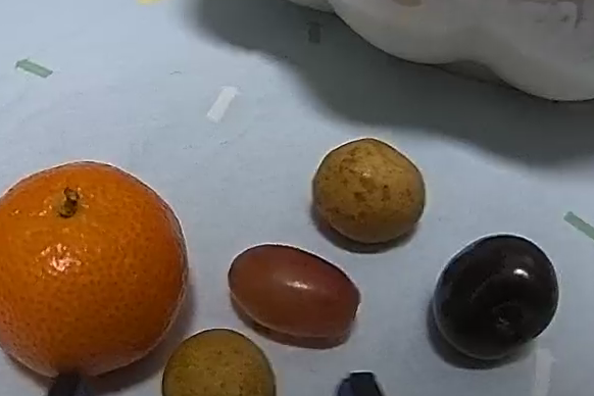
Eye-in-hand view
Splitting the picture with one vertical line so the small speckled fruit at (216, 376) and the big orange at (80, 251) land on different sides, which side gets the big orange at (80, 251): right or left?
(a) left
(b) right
(a) left
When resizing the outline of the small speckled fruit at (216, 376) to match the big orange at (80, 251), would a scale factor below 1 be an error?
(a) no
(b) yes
(b) yes
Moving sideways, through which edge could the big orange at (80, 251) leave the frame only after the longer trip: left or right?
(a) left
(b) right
(b) right
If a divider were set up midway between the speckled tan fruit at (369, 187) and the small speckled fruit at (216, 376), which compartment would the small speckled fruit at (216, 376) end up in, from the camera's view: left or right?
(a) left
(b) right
(a) left
